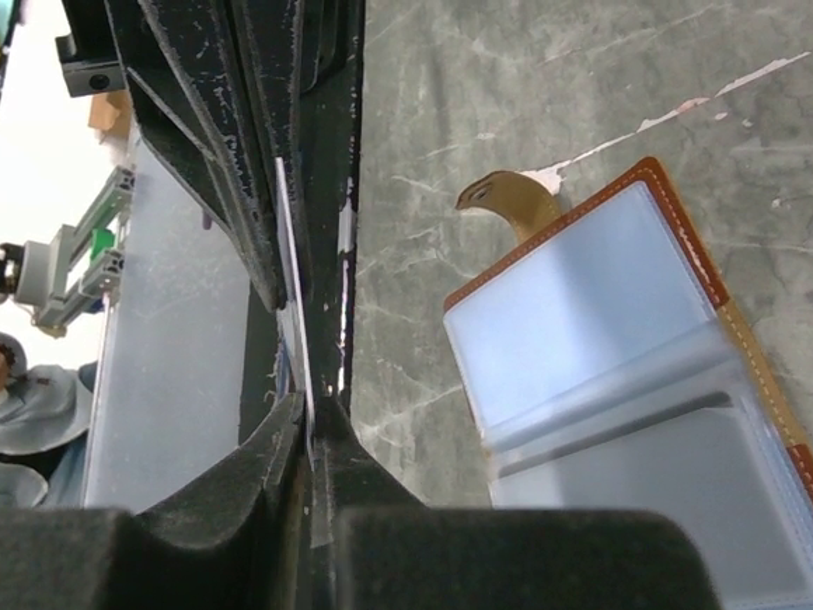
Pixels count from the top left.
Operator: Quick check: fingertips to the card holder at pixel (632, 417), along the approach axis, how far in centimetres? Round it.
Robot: Approx. 2 cm.
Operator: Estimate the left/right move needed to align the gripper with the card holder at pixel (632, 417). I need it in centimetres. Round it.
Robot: Right 10 cm.
